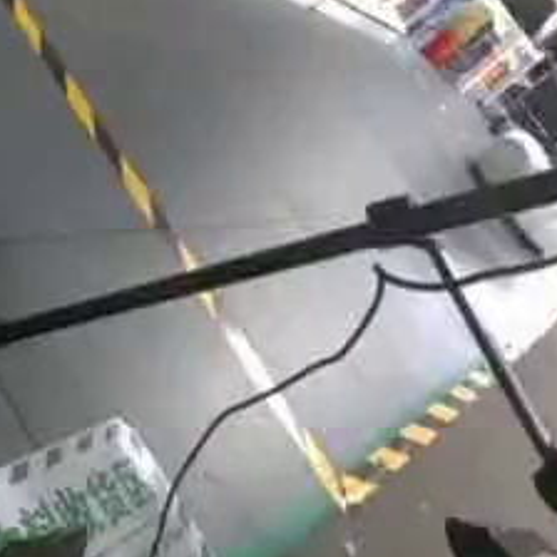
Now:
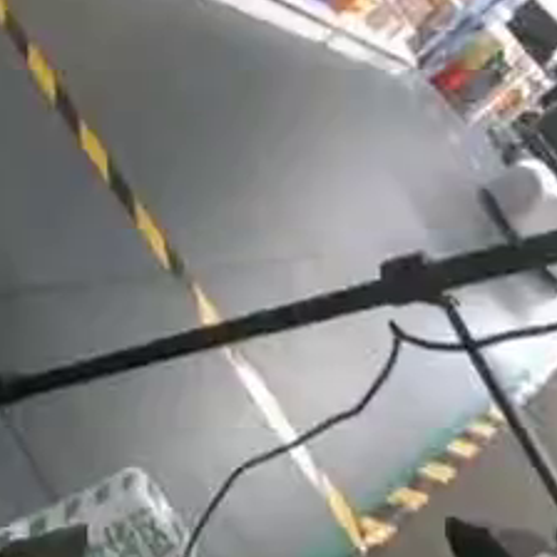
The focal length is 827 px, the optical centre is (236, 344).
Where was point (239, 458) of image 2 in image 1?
[218, 407]
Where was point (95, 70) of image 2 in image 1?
[82, 24]
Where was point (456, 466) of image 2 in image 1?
[437, 428]
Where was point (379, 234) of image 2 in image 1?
[365, 200]
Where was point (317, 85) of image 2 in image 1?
[305, 49]
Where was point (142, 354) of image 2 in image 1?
[126, 300]
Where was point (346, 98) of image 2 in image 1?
[335, 63]
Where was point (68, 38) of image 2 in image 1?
out of view
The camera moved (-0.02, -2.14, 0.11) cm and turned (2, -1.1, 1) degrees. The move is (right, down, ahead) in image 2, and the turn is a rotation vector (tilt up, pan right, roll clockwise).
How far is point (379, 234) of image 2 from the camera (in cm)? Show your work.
Same point in image 1: (365, 200)
Lens distortion: small
With the camera's turn undone = (365, 200) rotated by (-2, 1.1, -1) degrees = (378, 227)
Parallax in y = 227 - 234 = -7 px, too small to triangulate
Depth ≈ 233.5 cm
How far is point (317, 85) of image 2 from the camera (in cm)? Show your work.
Same point in image 1: (305, 49)
Lens distortion: small
With the camera's turn undone = (305, 49) rotated by (-2, 1.1, -1) degrees = (315, 79)
Parallax in y = 79 - 85 = -6 px, too small to triangulate
Depth ≈ 291.0 cm
